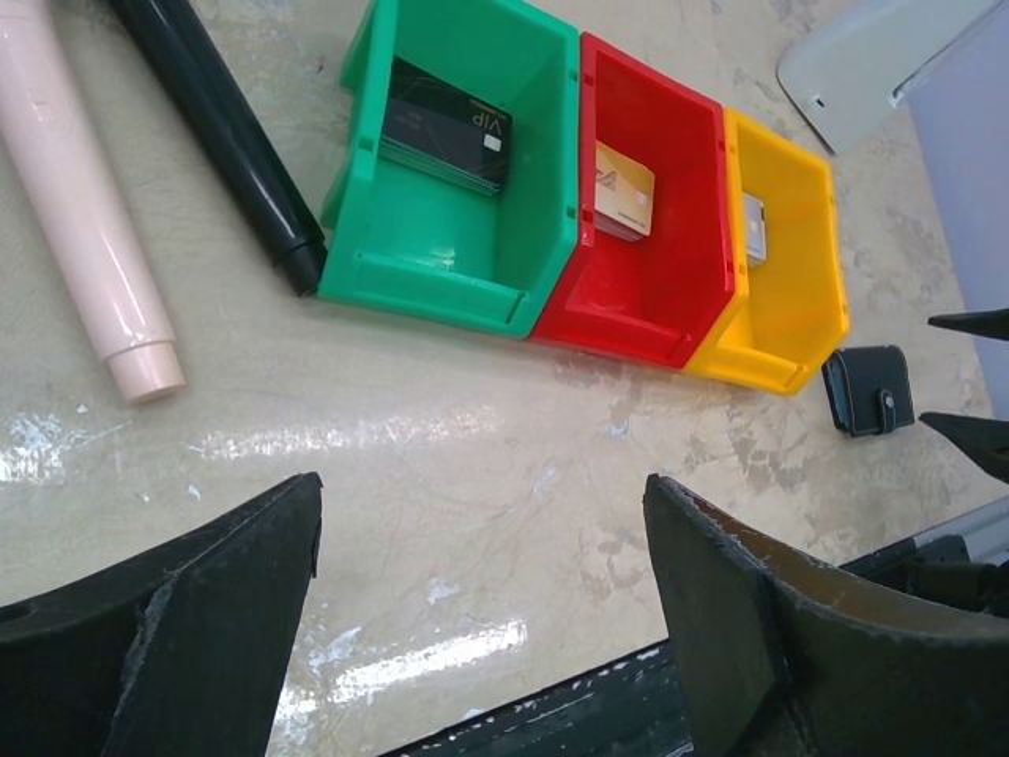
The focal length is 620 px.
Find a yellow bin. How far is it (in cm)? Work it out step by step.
Pixel: (782, 324)
Endpoints: (761, 389), (798, 147)
Size in the image = sqrt((798 - 761)**2 + (389 - 147)**2) = 245 px
Physical size ~ 18.3 cm
Distance from the camera = focal length * physical size / size in the image = 620 * 18.3 / 245 = 46.3 cm
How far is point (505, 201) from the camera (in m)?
0.389
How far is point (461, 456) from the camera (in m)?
0.354
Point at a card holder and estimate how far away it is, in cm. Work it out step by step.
Pixel: (867, 382)
Endpoints: (861, 348), (875, 434)
Size in the image = sqrt((875 - 861)**2 + (434 - 348)**2) = 87 px
Physical size ~ 7.7 cm
Distance from the camera = focal length * physical size / size in the image = 620 * 7.7 / 87 = 54.9 cm
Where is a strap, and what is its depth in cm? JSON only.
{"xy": [888, 409], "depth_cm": 54.4}
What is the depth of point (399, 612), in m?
0.319
